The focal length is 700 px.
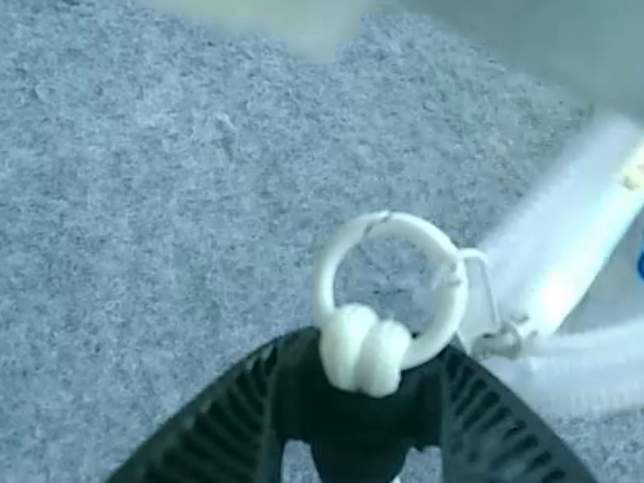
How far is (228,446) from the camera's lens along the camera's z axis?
0.099 m

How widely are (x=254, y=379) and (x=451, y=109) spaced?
0.224 m

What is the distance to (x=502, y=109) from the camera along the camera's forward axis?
0.313 meters

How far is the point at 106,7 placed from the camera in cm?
33.3

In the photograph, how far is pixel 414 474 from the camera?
220 millimetres

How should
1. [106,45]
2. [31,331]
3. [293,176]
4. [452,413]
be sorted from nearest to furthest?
[452,413] < [31,331] < [293,176] < [106,45]

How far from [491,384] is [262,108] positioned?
21.6 cm

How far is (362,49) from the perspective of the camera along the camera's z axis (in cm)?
33.0

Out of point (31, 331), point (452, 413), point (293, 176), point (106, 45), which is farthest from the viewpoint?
point (106, 45)

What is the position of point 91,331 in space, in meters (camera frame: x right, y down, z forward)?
(-0.075, 0.029, 0.242)

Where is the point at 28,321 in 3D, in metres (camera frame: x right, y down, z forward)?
(-0.094, 0.026, 0.243)

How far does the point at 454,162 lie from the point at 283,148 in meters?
0.072

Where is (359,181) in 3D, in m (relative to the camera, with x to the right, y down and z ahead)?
(0.015, -0.024, 0.284)

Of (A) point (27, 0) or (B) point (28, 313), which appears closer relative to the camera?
(B) point (28, 313)

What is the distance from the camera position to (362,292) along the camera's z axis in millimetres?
255

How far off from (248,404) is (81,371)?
0.144 metres

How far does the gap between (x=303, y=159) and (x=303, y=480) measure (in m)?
0.127

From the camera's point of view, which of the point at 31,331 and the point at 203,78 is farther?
the point at 203,78

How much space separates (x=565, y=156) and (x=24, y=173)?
8.60 inches

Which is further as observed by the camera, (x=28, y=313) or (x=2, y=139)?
(x=2, y=139)

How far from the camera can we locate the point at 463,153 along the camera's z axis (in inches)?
11.68

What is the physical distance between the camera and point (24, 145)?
28.4 cm

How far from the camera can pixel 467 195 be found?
284mm
